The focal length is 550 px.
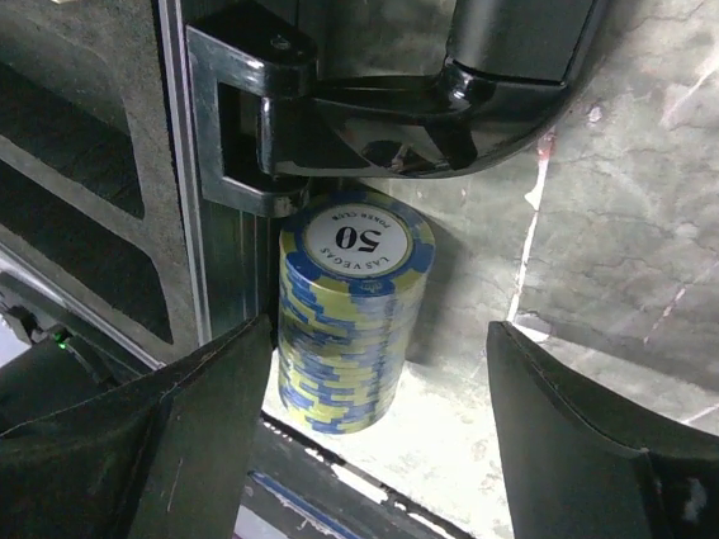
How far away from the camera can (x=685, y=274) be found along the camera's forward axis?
4.60 inches

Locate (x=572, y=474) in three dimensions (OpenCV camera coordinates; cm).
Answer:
(2.9, 2.8, 7.4)

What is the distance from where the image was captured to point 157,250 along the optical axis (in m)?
0.141

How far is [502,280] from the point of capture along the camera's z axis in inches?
5.86

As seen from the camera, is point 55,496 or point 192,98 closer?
point 55,496

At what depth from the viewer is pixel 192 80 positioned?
9.8 cm

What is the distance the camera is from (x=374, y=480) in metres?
0.261

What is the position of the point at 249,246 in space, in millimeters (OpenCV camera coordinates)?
(-27, -6, 137)

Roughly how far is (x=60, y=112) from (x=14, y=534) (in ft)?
0.455

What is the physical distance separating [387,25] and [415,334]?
9.8 cm

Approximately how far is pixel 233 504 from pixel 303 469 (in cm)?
18.7

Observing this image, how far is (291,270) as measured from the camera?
0.139 meters

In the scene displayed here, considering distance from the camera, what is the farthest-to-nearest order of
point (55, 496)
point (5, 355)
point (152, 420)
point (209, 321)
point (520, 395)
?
point (5, 355) → point (209, 321) → point (520, 395) → point (152, 420) → point (55, 496)

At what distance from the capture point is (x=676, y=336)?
0.415 feet

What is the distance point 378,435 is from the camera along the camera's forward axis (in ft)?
0.770

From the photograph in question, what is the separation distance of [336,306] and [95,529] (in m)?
0.077

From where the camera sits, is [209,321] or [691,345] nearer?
[691,345]

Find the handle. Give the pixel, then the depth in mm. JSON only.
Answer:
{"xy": [446, 95], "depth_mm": 102}
